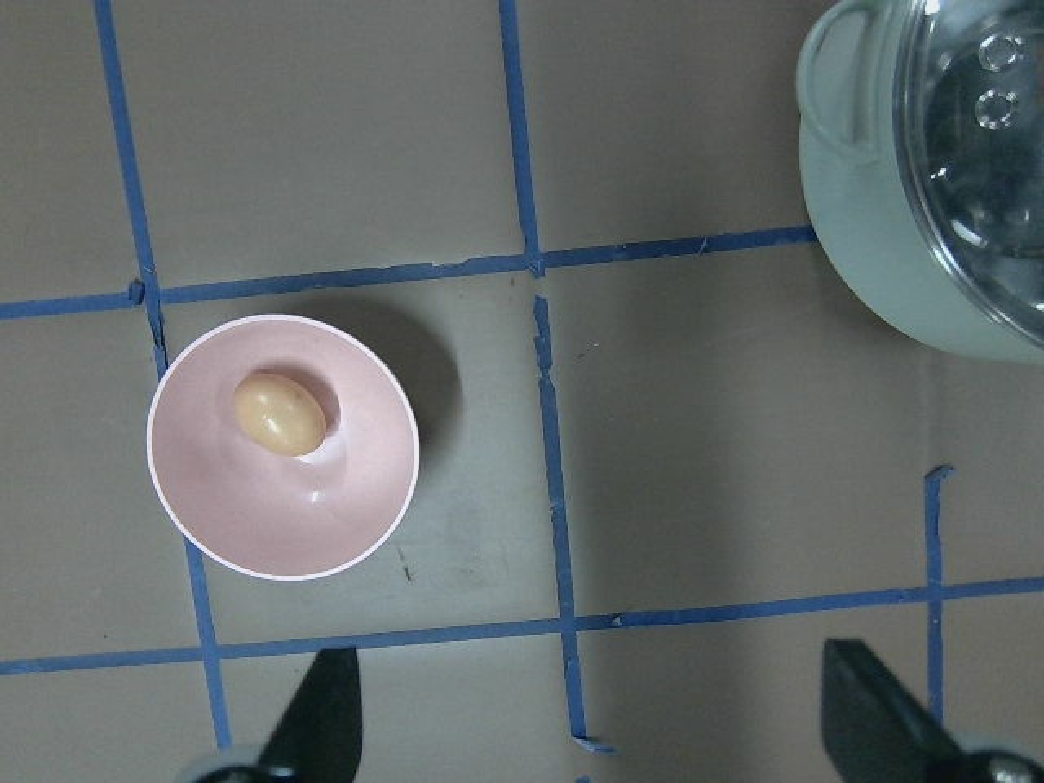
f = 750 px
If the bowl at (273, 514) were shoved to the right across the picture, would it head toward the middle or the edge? The middle
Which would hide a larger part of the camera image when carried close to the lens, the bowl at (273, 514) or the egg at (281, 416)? The bowl
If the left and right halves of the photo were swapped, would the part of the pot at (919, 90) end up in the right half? No
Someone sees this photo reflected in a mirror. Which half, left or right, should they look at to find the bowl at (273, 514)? Right
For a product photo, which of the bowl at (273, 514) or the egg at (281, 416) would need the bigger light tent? The bowl
